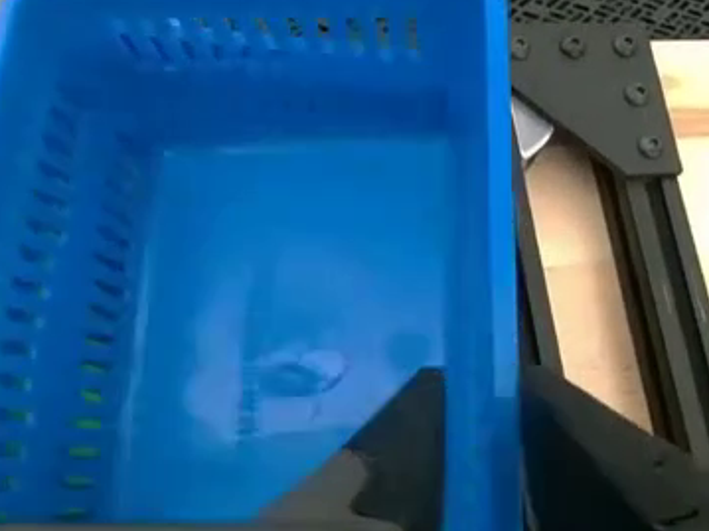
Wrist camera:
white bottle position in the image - Not found.
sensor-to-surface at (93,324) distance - 17.9 centimetres.
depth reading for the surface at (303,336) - 18.4 centimetres.
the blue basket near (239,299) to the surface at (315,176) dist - 4.4 centimetres.
